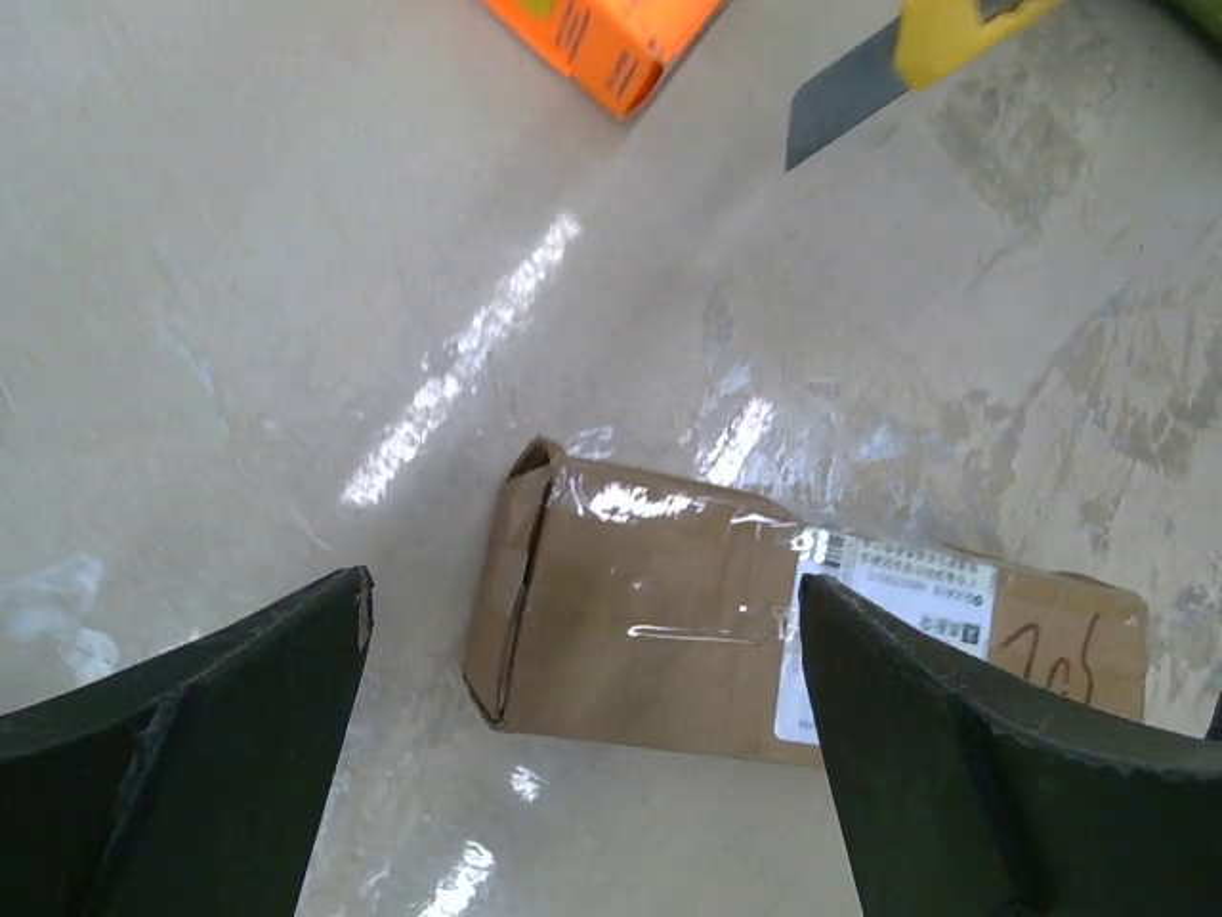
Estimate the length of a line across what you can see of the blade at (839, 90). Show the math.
Real span ≈ 1.3 cm
Opposite edges: (825, 70), (860, 120)
Apparent span = √((860 − 825)² + (120 − 70)²) = 61 px
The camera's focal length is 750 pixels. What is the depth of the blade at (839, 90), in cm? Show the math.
Depth = focal length × real span / apparent span = 750 × 1.3 / 61 = 16.0 cm
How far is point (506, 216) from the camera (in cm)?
27.7
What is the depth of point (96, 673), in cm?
22.2
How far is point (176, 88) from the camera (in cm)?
24.4
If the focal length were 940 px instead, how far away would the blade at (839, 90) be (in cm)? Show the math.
Depth = focal length × real span / apparent span = 940 × 1.3 / 61 = 20.0 cm
